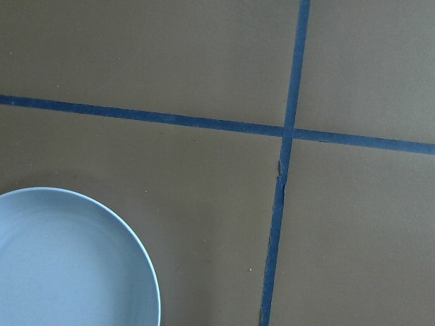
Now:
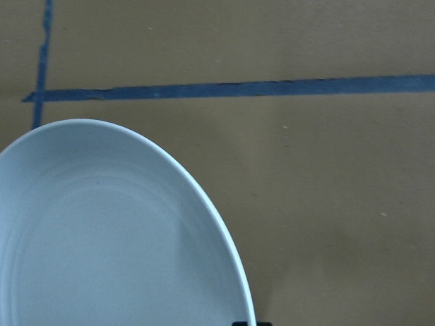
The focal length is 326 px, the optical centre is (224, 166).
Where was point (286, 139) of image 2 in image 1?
[97, 143]
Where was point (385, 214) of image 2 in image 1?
[148, 192]
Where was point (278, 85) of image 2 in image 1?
[95, 107]
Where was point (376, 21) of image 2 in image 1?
[154, 77]
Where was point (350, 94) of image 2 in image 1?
[136, 119]
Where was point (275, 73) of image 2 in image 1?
[93, 99]
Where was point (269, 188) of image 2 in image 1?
[84, 172]
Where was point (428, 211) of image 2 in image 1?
[170, 191]
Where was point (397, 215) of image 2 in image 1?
[154, 192]
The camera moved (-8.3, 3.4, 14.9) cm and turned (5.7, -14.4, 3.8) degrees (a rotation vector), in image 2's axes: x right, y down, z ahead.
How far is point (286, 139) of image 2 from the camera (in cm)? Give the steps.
In image 1: (97, 143)
Lens distortion: small
With the camera's turn undone = (97, 143) rotated by (-5.7, 14.4, -3.8) degrees = (185, 181)
Shift in x = 185 - 286 = -101 px
Pixels from centre = 185 - 224 = -39 px
Depth = (focal length * move right - pixels from centre * move ahead) / shift = (326 * (-8.3) - (-39) * 14.9) / (-101) = (-2705.8 - (-581.1)) / (-101) = -2124.7 / (-101) = 21.0 cm
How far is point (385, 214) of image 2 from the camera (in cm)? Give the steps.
In image 1: (148, 192)
Lens distortion: small
With the camera's turn undone = (148, 192) rotated by (-5.7, 14.4, -3.8) degrees = (234, 226)
Shift in x = 234 - 385 = -151 px
Pixels from centre = 234 - 224 = 10 px
Depth = (focal length * move right - pixels from centre * move ahead) / shift = (326 * (-8.3) - 10 * 14.9) / (-151) = (-2705.8 - 149) / (-151) = -2854.8 / (-151) = 18.9 cm
